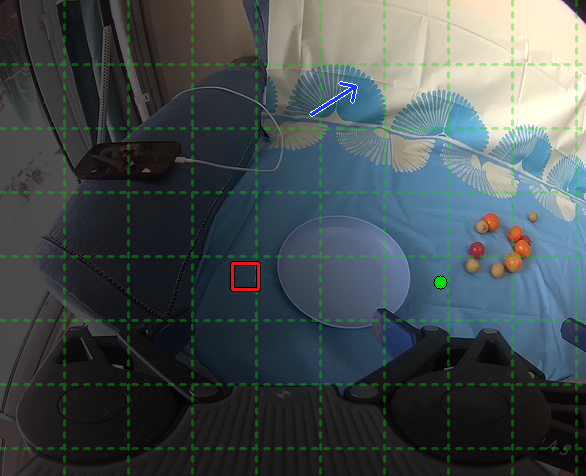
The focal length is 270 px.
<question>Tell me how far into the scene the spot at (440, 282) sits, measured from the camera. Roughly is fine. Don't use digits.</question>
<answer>Three hundred ninety millimetres.</answer>
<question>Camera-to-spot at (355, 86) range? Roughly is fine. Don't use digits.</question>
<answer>Five hundred ninety-four millimetres.</answer>
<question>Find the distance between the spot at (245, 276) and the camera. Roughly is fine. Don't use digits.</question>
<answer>Four hundred one millimetres.</answer>
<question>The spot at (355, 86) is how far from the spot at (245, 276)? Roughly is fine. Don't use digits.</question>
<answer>Five hundred forty-four millimetres.</answer>
